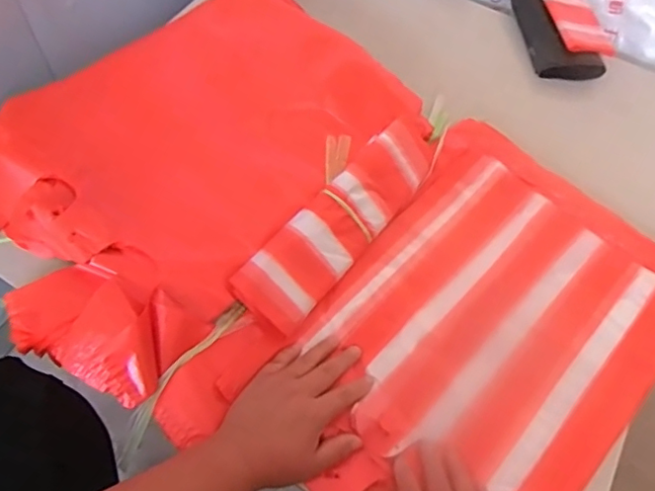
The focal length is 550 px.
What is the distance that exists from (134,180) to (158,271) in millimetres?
116

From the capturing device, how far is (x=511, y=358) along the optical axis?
611mm

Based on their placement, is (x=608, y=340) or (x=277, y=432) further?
(x=608, y=340)

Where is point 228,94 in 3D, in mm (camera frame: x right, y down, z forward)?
(-128, -195, 700)

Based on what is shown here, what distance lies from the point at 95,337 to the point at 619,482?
101.8 cm

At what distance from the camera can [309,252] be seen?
61.5cm

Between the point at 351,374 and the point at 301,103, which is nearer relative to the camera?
the point at 351,374

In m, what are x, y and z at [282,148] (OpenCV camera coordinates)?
(-0.057, -0.120, 0.682)

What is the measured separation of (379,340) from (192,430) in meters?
0.219

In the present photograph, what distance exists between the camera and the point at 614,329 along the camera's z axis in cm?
64.7

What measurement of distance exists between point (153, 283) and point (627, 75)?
2.333ft

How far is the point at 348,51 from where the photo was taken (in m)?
0.747

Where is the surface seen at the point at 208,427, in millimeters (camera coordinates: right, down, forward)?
(-120, 182, 555)

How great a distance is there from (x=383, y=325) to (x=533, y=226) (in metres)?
0.230

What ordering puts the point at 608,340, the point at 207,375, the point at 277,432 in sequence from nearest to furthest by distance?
1. the point at 277,432
2. the point at 207,375
3. the point at 608,340

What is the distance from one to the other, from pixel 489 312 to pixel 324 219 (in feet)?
0.701

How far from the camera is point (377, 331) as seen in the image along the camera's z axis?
62.2 centimetres

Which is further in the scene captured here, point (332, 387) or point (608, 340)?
point (608, 340)

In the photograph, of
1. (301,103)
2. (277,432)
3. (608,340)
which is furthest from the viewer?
(301,103)

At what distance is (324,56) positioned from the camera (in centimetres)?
74.4

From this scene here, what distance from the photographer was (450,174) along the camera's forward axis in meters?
0.724

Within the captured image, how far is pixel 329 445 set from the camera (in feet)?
1.775

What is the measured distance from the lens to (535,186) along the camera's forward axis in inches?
28.40
